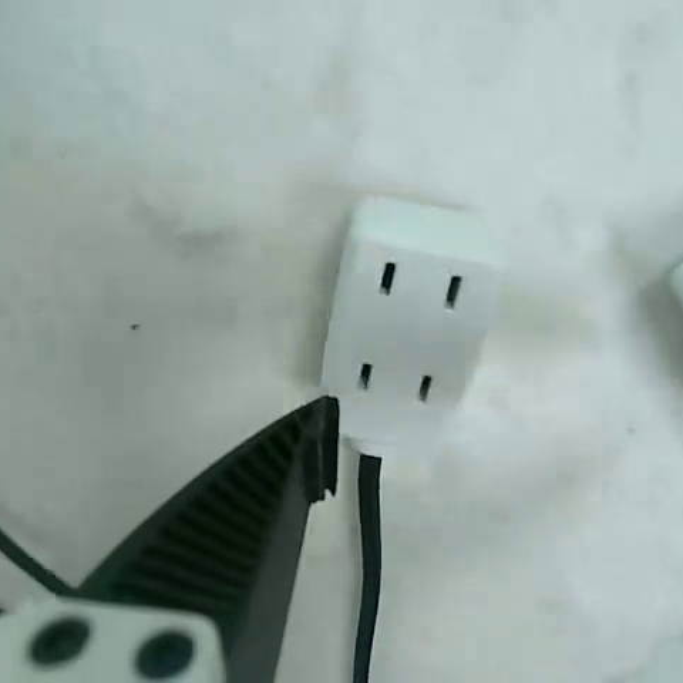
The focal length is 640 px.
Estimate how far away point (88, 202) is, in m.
0.146
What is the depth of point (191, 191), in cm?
14.1
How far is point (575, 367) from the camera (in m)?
0.151
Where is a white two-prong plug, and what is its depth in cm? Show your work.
Location: (420, 269)
Edge pixels: (330, 314), (479, 345)
Size in pixels = √((479 - 330)² + (345 - 314)²) = 152 px
Real size ≈ 3.3 cm
Distance from the camera = focal length · real size / size in pixels = 640 · 3.3 / 152 = 13.9 cm
